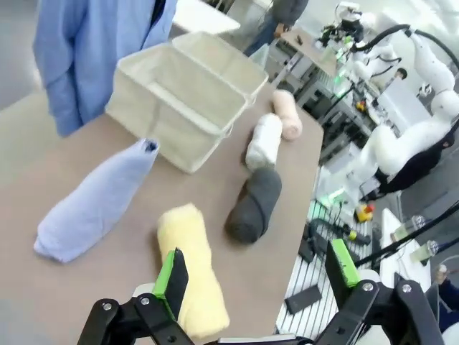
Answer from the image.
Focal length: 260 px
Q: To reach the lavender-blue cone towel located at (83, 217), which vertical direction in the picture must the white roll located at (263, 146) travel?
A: down
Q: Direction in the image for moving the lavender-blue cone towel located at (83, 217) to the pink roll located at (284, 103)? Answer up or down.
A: up
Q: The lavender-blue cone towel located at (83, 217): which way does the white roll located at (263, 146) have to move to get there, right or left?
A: left
